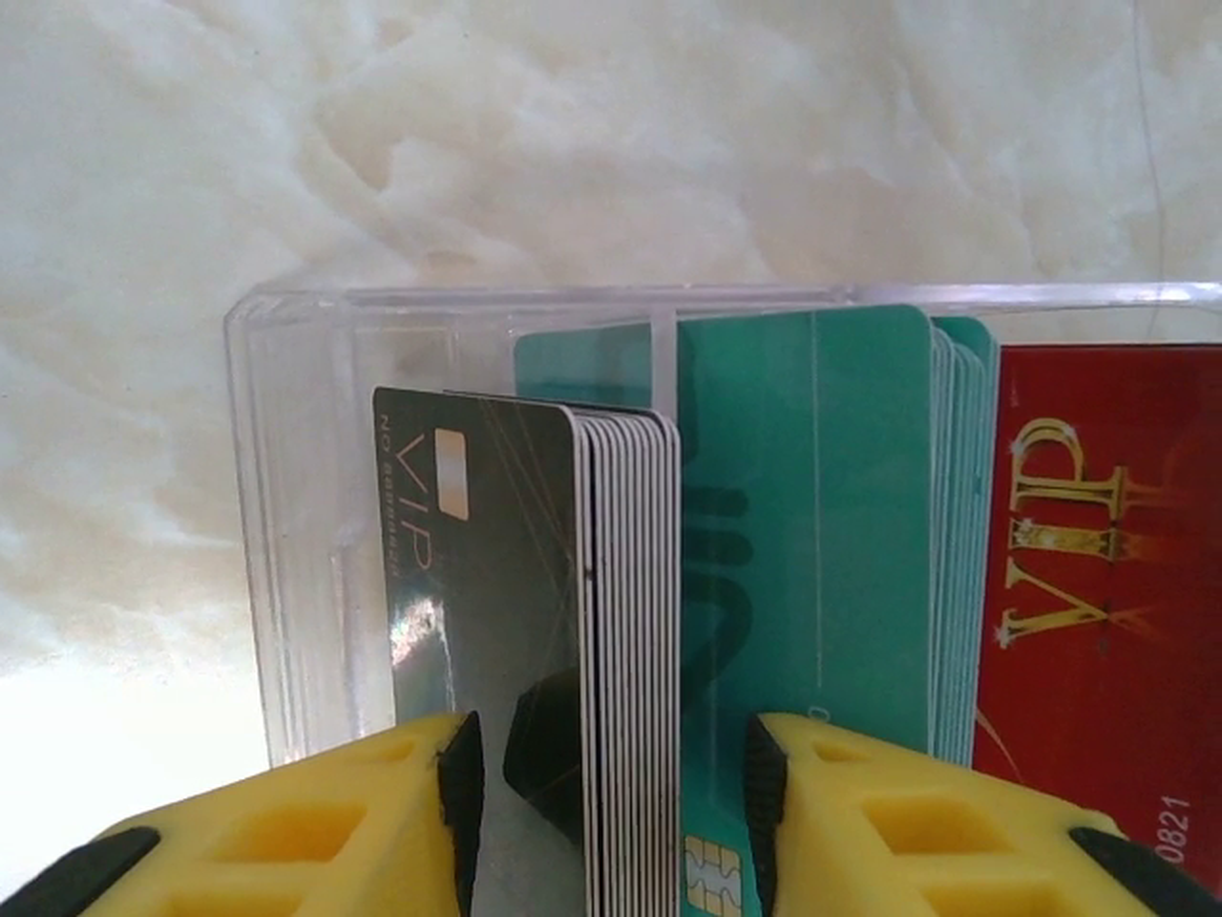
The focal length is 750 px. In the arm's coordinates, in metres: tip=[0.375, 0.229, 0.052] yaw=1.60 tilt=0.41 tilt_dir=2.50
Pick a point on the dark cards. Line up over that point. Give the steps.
Dark cards: at (497, 574)
Going straight down, the gripper lands at: (616, 750)
Gap right in the picture ≈ -0.014 m
Gap up in the picture ≈ 0.024 m
Picture right, in the arm's axes = (cos(yaw), sin(yaw)) = (cos(1.60), sin(1.60)) = (-0.029, 1.000)
Picture up, in the arm's axes = (-sin(yaw), cos(yaw)) = (-1.000, -0.029)
Move = gap right × picture right + gap up × picture up = -0.014 × (-0.029, 1.000) + 0.024 × (-1.000, -0.029) = (-0.024, -0.015) m
Goal = tip + move = (0.375, 0.229) + (-0.024, -0.015) = (0.351, 0.214) m
Distance to move = √((-0.024)² + (-0.015)²) = 0.028 m
Lined up already (within 0.02 m)? 0.028 ≥ 0.02, so no
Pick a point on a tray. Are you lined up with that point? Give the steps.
Tray: at (287, 478)
Going straight down, the gripper lands at: (616, 750)
Gap right in the picture ≈ -0.042 m
Gap up in the picture ≈ 0.030 m
Picture right, in the arm's axes = (cos(yaw), sin(yaw)) = (cos(1.60), sin(1.60)) = (-0.029, 1.000)
Picture up, in the arm's axes = (-sin(yaw), cos(yaw)) = (-1.000, -0.029)
Move = gap right × picture right + gap up × picture up = -0.042 × (-0.029, 1.000) + 0.030 × (-1.000, -0.029) = (-0.029, -0.043) m
Goal = tip + move = (0.375, 0.229) + (-0.029, -0.043) = (0.346, 0.186) m
Distance to move = √((-0.029)² + (-0.043)²) = 0.052 m
Lined up (within 0.02 m)? 0.052 ≥ 0.02, so no
